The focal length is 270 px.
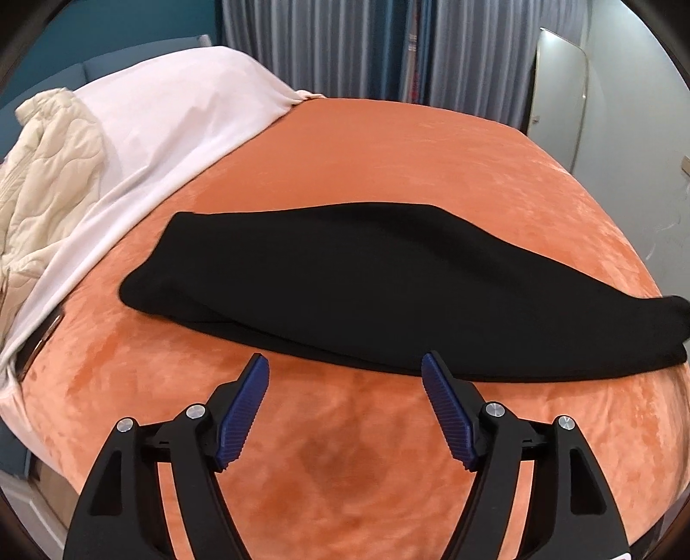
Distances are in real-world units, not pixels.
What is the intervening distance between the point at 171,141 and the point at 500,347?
73.2 centimetres

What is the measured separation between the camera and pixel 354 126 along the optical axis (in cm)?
78.0

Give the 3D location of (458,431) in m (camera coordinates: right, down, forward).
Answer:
(0.037, 0.048, 0.076)

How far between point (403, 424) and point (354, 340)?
82 mm

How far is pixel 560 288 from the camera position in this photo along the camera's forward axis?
0.266m

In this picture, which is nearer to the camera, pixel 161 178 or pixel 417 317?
pixel 417 317

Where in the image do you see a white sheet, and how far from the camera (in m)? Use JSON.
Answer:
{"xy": [173, 112], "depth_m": 0.456}

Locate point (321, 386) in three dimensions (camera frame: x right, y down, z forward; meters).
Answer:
(-0.021, 0.081, 0.211)

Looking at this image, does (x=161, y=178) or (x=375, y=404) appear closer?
(x=375, y=404)

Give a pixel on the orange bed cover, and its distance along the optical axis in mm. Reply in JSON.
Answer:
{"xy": [388, 142], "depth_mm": 652}

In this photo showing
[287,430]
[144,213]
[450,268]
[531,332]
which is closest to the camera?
[287,430]

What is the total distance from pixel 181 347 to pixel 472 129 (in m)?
1.230

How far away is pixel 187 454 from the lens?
56mm

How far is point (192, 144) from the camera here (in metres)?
0.527

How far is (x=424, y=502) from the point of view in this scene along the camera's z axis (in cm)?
14.3

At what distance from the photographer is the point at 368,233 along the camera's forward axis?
314mm

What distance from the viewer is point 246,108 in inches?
26.81

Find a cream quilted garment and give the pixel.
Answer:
(43, 172)

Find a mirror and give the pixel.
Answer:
(561, 86)

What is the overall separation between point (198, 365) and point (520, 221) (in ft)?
1.743

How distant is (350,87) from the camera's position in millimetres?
1551
